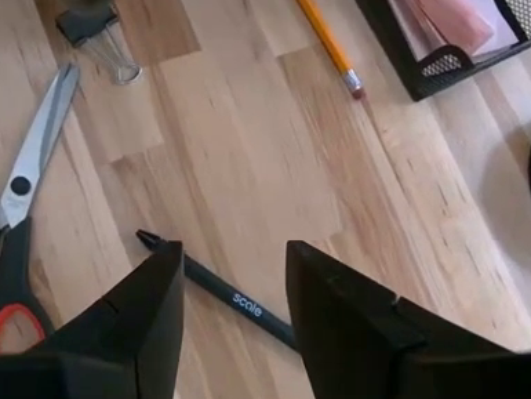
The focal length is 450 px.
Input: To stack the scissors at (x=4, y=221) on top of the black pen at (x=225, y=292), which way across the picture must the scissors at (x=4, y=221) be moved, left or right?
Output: Right.
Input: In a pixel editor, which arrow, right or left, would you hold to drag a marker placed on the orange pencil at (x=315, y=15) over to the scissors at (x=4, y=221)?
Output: Left.
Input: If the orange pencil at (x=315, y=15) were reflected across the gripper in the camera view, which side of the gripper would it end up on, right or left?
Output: Left.
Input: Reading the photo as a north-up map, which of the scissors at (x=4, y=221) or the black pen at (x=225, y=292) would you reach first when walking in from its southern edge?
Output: The black pen.
